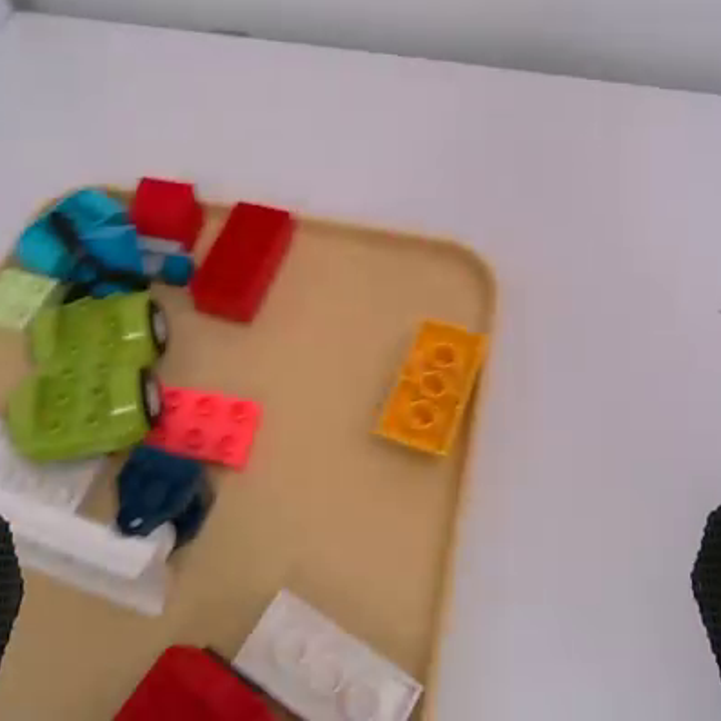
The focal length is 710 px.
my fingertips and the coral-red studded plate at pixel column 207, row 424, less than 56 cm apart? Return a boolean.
true

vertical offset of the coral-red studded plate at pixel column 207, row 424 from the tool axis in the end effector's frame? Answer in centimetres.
The up/down move of the end effector in its own frame that lines it up with the coral-red studded plate at pixel column 207, row 424 is 12.5 cm down.

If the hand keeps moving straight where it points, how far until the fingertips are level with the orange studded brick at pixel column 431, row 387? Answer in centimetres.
It's 20.2 cm.

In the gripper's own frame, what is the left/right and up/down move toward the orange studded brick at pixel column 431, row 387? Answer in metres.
The sideways and vertical offset from the gripper's axis to the orange studded brick at pixel column 431, row 387 is 0.034 m right and 0.109 m down.

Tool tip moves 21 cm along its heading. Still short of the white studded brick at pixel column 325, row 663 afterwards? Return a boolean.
false

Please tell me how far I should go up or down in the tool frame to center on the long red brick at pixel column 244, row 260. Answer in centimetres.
The up/down move of the end effector in its own frame that lines it up with the long red brick at pixel column 244, row 260 is 7.5 cm down.

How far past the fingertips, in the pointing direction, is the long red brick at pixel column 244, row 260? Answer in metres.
The long red brick at pixel column 244, row 260 is 0.268 m ahead.

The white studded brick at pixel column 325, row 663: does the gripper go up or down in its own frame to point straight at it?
In the end effector's frame, pointing straight at the white studded brick at pixel column 325, row 663 requires the gripper to move down.

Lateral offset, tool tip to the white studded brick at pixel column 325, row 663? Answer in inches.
Approximately 0.4 in left.

